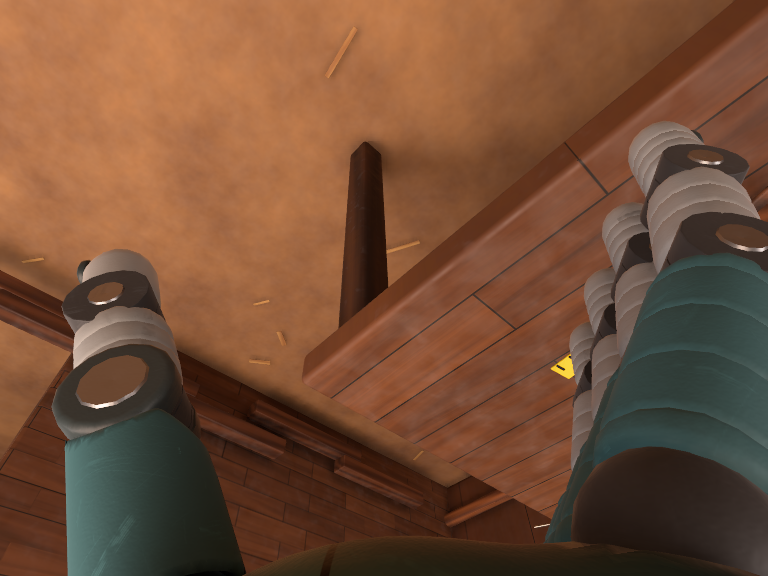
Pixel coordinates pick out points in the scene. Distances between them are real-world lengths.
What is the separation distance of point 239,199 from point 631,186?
39.83 inches

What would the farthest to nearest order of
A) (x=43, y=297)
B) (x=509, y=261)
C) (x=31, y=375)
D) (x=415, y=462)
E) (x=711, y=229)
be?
(x=415, y=462) > (x=31, y=375) > (x=43, y=297) > (x=509, y=261) > (x=711, y=229)

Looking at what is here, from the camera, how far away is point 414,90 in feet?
3.538

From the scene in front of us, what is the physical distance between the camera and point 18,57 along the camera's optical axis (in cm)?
101.4

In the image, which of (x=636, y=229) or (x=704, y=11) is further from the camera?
(x=704, y=11)

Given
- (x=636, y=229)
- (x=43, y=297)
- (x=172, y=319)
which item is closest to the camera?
(x=636, y=229)

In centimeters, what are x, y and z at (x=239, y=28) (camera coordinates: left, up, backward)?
(30.3, 54.4, -99.1)

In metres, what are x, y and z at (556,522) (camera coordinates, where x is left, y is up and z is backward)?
(-0.034, -0.046, -0.092)

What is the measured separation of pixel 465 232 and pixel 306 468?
4.591ft

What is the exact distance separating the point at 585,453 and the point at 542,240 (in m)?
0.429

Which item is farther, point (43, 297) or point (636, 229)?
point (43, 297)

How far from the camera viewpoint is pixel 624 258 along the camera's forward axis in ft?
0.384

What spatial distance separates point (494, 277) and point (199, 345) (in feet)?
4.285

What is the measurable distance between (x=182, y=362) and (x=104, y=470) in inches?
63.74

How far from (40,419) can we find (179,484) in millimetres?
1390

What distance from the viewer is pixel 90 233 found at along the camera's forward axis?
1.292 meters

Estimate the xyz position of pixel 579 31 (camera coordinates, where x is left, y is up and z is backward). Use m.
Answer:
(-0.418, 0.549, -1.011)

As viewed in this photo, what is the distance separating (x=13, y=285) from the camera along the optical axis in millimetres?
1235

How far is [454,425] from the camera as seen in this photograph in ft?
2.216

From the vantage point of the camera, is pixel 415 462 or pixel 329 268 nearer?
pixel 329 268

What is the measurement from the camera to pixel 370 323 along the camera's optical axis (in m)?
0.555

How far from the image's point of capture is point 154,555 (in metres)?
0.069

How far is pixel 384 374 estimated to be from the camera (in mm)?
603
